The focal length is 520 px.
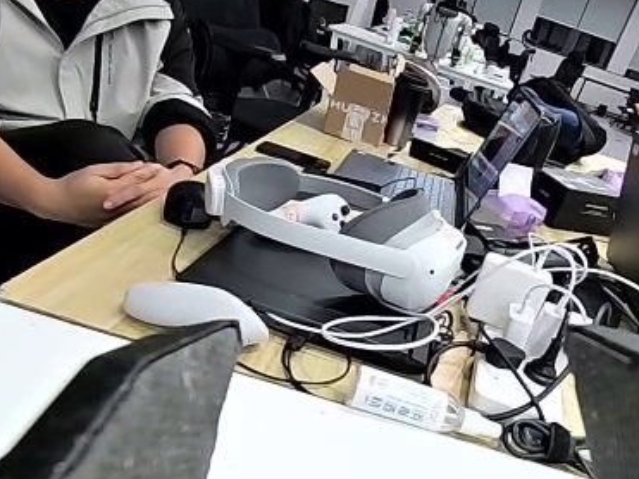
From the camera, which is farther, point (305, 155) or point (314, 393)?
point (305, 155)

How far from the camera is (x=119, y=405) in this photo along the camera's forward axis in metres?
0.065

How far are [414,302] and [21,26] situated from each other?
29.92 inches

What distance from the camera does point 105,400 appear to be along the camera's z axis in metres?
0.065

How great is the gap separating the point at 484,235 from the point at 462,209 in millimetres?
111

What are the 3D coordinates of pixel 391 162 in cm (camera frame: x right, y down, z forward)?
(16.1, -16.7, 117.3)

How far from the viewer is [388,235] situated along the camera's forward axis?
0.519 metres

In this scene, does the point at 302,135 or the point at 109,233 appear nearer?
the point at 109,233

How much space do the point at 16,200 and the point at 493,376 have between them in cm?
65.6

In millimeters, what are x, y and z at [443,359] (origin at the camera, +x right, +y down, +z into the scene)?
(129, 124, 525)

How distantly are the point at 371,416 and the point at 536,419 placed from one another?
0.504 ft

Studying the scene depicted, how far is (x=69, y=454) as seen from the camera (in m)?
0.058

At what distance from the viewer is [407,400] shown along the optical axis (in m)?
0.419

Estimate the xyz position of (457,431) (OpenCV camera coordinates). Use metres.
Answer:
(0.117, 0.165, 0.421)

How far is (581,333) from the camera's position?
3.37 inches

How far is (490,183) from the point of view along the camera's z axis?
886mm

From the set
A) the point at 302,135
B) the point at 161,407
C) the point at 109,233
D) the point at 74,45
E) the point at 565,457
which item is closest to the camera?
the point at 161,407

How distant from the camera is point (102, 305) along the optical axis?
511 millimetres

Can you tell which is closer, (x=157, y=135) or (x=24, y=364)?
(x=24, y=364)

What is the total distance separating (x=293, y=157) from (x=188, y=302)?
24.08 inches

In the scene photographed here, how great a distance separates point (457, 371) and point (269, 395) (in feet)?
0.652

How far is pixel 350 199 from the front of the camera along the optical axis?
2.369 feet

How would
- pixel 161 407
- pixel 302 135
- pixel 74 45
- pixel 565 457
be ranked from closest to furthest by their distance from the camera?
1. pixel 161 407
2. pixel 565 457
3. pixel 74 45
4. pixel 302 135
